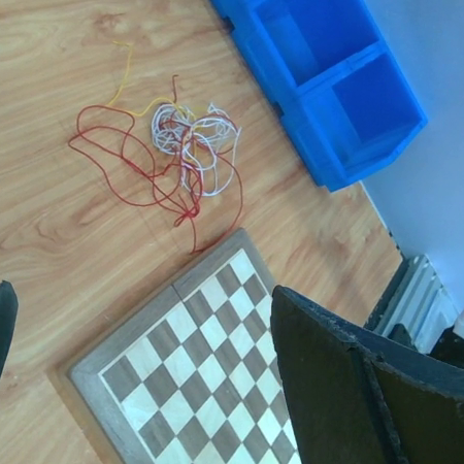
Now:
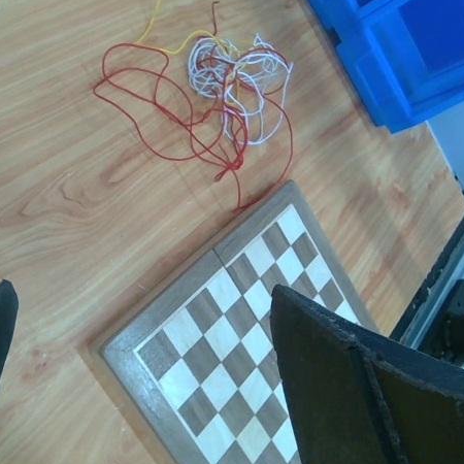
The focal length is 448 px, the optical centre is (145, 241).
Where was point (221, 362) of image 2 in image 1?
[178, 388]
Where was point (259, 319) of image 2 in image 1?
[214, 350]
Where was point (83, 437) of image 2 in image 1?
[48, 457]
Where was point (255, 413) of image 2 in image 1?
[210, 438]
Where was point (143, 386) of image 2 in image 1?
[107, 407]
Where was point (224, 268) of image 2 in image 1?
[181, 302]
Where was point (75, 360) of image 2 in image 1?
[44, 383]
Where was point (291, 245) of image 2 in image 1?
[242, 285]
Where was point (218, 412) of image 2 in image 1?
[176, 436]
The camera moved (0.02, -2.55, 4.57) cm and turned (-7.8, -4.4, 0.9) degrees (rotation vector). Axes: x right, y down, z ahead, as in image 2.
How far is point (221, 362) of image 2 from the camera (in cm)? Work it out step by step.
Same point in image 1: (178, 388)
Lens distortion: small
With the camera's turn undone = (178, 388) rotated by (7.8, 4.4, -0.9) degrees = (213, 323)
Parallax in y = 323 − 362 = -39 px
Pixels from centre = 323 − 241 = 82 px
Depth = (focal length × move down − pixels from centre × move ahead) ÷ parallax = (448 × (-2.55) − 82 × 4.57) ÷ (-39) = (-1142.4 − 374.74) ÷ (-39) = -1517.14 ÷ (-39) = 38.9 cm
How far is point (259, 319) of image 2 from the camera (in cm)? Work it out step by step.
Same point in image 1: (214, 350)
Lens distortion: small
With the camera's turn undone = (214, 350) rotated by (7.8, 4.4, -0.9) degrees = (249, 287)
Parallax in y = 287 − 319 = -32 px
Pixels from centre = 287 − 241 = 46 px
Depth = (focal length × move down − pixels from centre × move ahead) ÷ parallax = (448 × (-2.55) − 46 × 4.57) ÷ (-32) = (-1142.4 − 210.22) ÷ (-32) = -1352.62 ÷ (-32) = 42.3 cm
